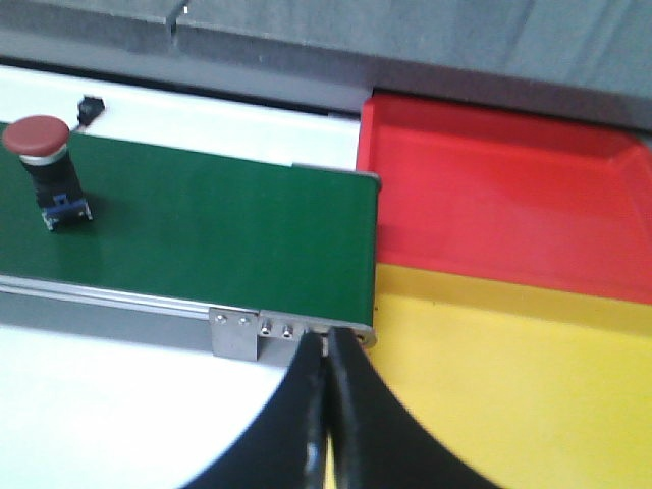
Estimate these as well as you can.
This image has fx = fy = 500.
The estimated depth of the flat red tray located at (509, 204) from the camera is 52.5 cm.
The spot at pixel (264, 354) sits 38.5 cm from the camera.
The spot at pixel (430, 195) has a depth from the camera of 52.1 cm.
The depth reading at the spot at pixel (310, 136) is 56.5 cm.
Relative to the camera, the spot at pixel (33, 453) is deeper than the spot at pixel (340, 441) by 24.5 cm.
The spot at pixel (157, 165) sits 41.0 cm from the camera.
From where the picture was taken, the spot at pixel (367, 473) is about 6.2 cm away.
